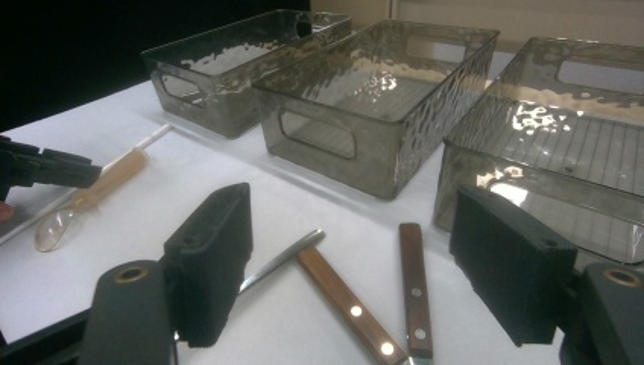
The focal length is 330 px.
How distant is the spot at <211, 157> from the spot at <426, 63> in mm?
316

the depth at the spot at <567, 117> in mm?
369

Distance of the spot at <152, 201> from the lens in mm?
306

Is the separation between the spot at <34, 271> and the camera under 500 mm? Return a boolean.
true

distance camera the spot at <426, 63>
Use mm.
460

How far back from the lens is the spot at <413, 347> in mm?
178

